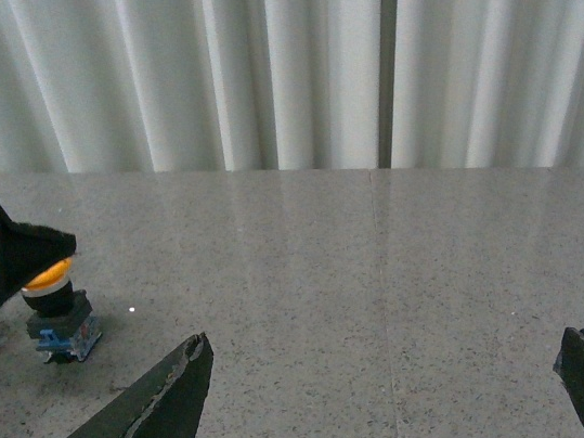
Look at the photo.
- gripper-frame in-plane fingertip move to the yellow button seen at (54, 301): 20 centimeters to the left, 11 centimeters down
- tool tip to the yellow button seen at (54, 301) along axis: 15 centimeters
